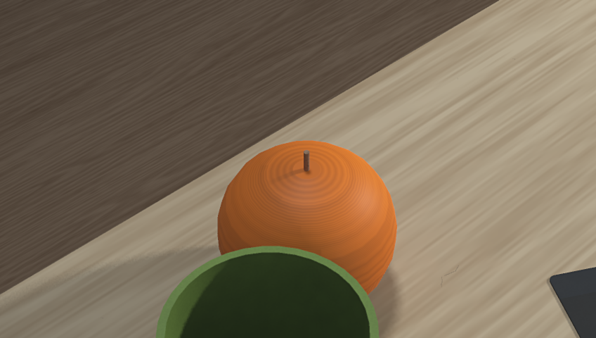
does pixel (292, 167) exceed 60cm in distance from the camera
no
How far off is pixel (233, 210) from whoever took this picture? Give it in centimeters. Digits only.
41.5
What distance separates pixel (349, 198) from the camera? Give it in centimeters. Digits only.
40.6
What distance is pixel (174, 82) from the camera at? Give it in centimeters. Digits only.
179.8
